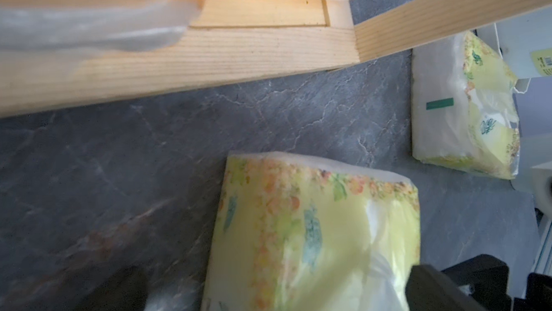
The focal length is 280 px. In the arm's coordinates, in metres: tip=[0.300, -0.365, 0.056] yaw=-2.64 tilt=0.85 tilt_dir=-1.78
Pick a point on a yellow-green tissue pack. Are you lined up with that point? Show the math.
Yellow-green tissue pack: pixel (315, 250)
Where the gripper would land if lowered straight down: (271, 279)
Offset right in the picture ≈ 0.011 m
Offset up in the picture ≈ 0.009 m
Picture right, in the arm's axes = (cos(yaw), sin(yaw)) = (cos(-2.64), sin(-2.64)) = (-0.877, -0.481)
Picture up, in the arm's axes = (-sin(yaw), cos(yaw)) = (0.481, -0.877)
Move = offset right * picture right + offset up * picture up = 0.011 * (-0.877, -0.481) + 0.009 * (0.481, -0.877) = (-0.005, -0.013) m
Goal = tip + move = (0.300, -0.365) + (-0.005, -0.013) = (0.295, -0.378) m
Distance to move = sqrt((-0.005)^2 + (-0.013)^2) = 0.014 m
Lined up (within 0.02 m)? 0.014 < 0.02, so yes
